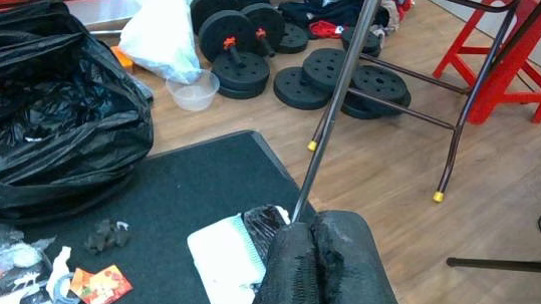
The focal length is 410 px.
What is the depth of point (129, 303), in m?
0.875
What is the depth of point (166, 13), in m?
1.325
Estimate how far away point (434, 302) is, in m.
1.004
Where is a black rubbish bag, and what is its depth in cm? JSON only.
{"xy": [69, 76], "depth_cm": 108.5}
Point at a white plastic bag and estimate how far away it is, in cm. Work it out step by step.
Location: (157, 38)
Edge pixels: (149, 1), (163, 77)
Apparent span = √((163 − 149)² + (77 − 1)²) = 77 px
True span ≈ 24.9 cm
Depth = focal length × true span ÷ apparent span = 410 × 24.9 ÷ 77 = 132.6 cm
